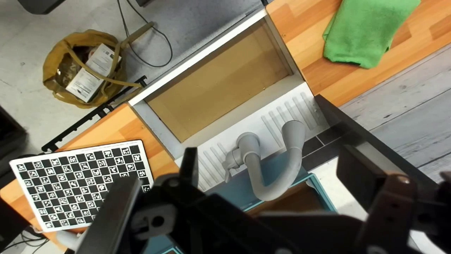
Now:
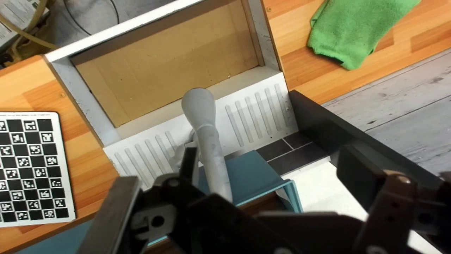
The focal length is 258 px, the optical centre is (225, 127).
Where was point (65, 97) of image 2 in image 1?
[144, 128]
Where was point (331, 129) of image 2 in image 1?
[346, 128]
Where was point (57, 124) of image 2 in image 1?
[142, 147]
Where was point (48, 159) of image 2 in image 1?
[139, 173]
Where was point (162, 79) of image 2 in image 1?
[210, 100]
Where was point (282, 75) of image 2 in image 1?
[306, 84]
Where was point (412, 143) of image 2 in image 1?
[417, 133]
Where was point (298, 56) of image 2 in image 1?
[318, 66]
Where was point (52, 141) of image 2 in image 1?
[140, 160]
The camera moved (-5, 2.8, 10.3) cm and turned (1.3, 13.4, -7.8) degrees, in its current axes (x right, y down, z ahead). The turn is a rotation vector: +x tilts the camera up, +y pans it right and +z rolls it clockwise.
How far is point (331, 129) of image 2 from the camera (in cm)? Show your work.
In image 1: (346, 128)
Lens distortion: small
Without the rotation = (346, 128) rotated by (-1.3, -13.4, 7.8) degrees = (277, 145)
Parallax in x = 277 - 331 = -54 px
Pixels from centre = 277 - 225 = 52 px
Depth = (focal length * move right - pixels from centre * move ahead) / parallax = (258 * (-5) - 52 * 10.3) / (-54) = (-1290 - 535.6) / (-54) = -1825.6 / (-54) = 33.8 cm
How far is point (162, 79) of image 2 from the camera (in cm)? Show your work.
In image 1: (210, 100)
Lens distortion: small
Without the rotation = (210, 100) rotated by (-1.3, -13.4, 7.8) degrees = (151, 99)
Parallax in y = 99 - 79 = 20 px
Pixels from centre = 99 - 127 = -28 px
Depth = (focal length * move down - pixels from centre * move ahead) / parallax = (258 * 2.8 - (-28) * 10.3) / 20 = (722.4 - (-288.4)) / 20 = 1010.8 / 20 = 50.5 cm
